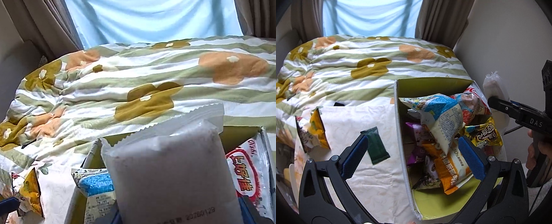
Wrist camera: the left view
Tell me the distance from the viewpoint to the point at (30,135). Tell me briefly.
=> The z-distance from the camera to the point at (30,135) is 96.5 centimetres.
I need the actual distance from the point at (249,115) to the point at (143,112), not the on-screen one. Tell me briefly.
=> Taking depth into account, the point at (249,115) and the point at (143,112) are 37.4 centimetres apart.
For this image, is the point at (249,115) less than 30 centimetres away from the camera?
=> No
